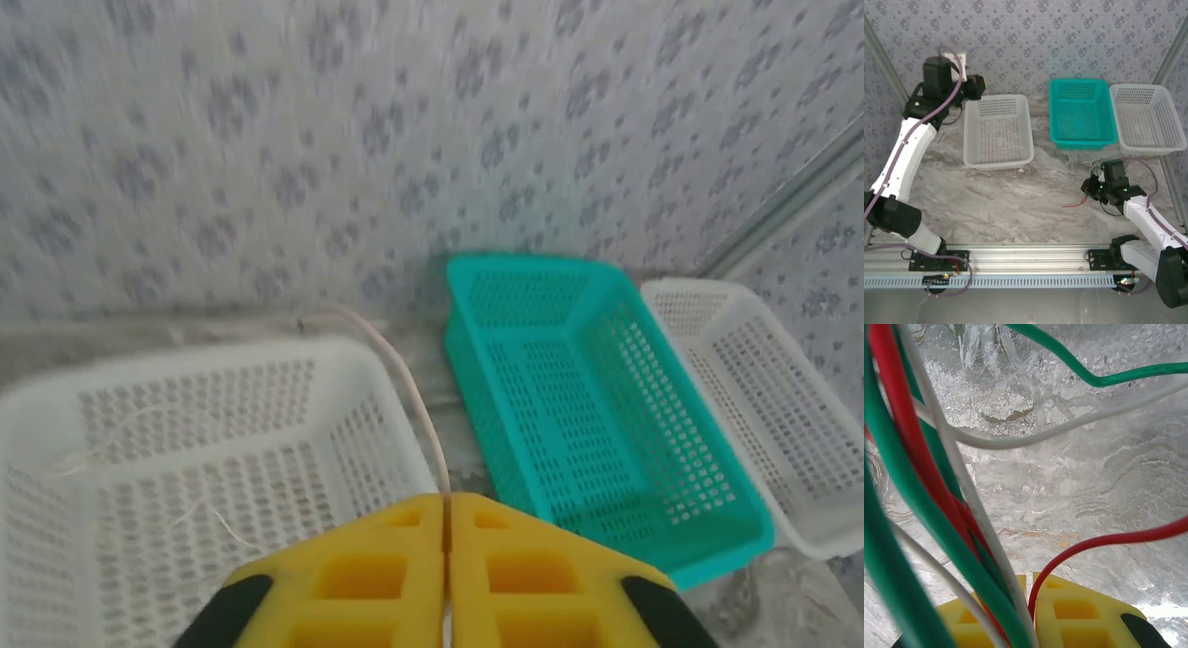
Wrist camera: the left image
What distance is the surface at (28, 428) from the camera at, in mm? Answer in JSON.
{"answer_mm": 329}
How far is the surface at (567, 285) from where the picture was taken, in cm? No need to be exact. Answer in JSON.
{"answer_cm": 65}
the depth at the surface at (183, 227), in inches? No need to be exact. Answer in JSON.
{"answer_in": 17}
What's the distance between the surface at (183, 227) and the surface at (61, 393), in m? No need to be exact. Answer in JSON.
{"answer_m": 0.17}
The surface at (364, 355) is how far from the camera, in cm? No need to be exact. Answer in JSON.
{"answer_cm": 44}
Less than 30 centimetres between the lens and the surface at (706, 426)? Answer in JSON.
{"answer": false}
